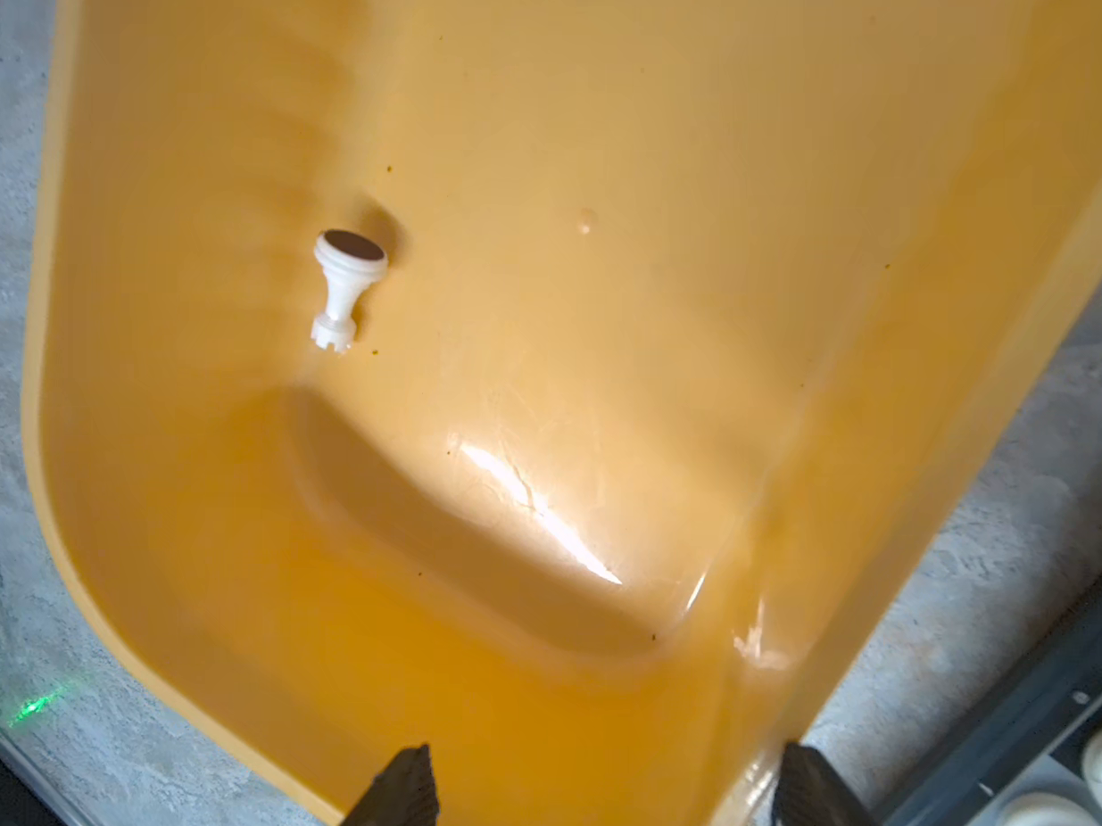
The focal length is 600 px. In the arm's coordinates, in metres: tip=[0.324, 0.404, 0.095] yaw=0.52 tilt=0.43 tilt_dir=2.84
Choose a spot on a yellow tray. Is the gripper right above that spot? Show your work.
Yellow tray: pixel (749, 137)
Going straight down, the gripper lands at: (673, 600)
Error right in the picture ~ 0.017 m
Error up in the picture ~ 0.106 m
Picture right, in the arm's axes = (cos(yaw), sin(yaw)) = (cos(0.52), sin(0.52)) = (0.868, 0.497)
Picture up, in the arm's axes = (-sin(yaw), cos(yaw)) = (-0.497, 0.868)
Move = error right * picture right + error up * picture up = 0.017 * (0.868, 0.497) + 0.106 * (-0.497, 0.868) = (-0.038, 0.100) m
New position = tip + move = (0.324, 0.404) + (-0.038, 0.100) = (0.286, 0.504) m
Length of the move = sqrt((-0.038)**2 + 0.100**2) = 0.107 m
Lined up (within 0.02 m)? 0.107 >= 0.02, so no
